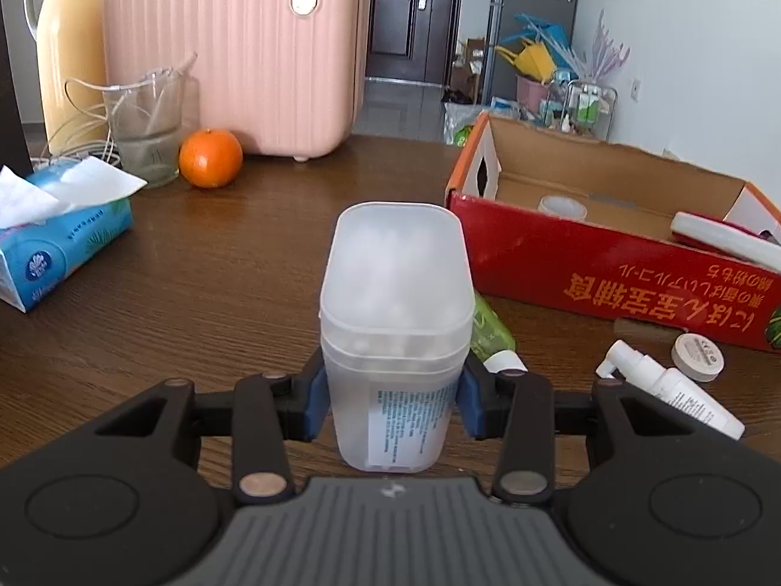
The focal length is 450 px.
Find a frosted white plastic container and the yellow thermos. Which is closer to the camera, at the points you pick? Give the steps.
Frosted white plastic container: pixel (395, 301), depth: about 11.4 cm
Yellow thermos: pixel (73, 33), depth: about 40.5 cm
Comparison: 11.4 < 40.5
Closer to the camera: frosted white plastic container
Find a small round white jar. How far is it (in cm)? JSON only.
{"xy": [696, 356], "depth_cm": 23.8}
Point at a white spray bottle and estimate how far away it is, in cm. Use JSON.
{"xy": [669, 388], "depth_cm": 19.7}
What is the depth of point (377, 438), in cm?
13.0
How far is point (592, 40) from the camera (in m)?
2.14
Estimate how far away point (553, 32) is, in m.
2.18
